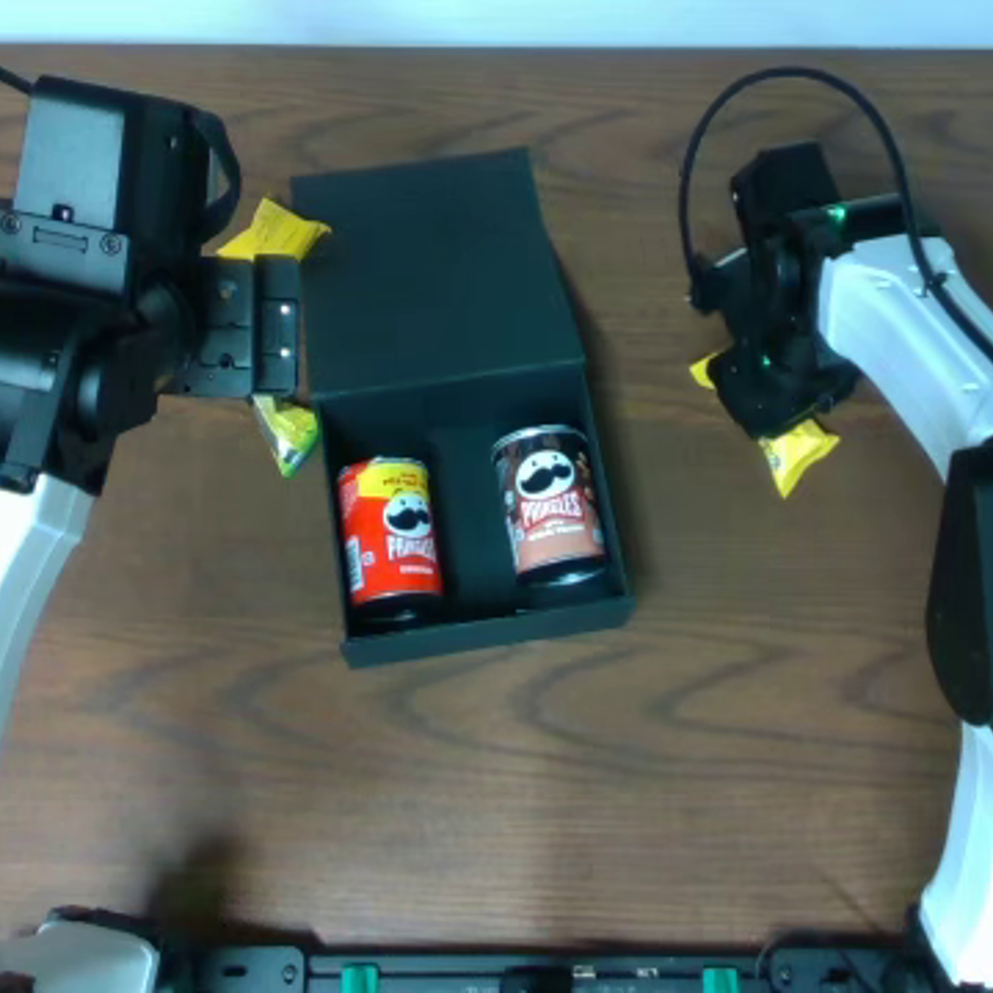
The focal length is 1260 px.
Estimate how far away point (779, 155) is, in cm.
75.6
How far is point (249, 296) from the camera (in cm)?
58.1
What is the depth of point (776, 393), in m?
0.83
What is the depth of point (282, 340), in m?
0.61
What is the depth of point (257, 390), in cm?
61.2
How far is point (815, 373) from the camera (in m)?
0.79
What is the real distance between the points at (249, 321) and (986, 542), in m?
0.34
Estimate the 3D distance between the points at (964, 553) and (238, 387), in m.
0.33
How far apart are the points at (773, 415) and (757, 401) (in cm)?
1.4
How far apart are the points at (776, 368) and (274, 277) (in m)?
0.35
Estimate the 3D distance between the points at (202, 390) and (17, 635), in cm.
19.4
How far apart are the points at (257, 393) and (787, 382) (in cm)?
36.2
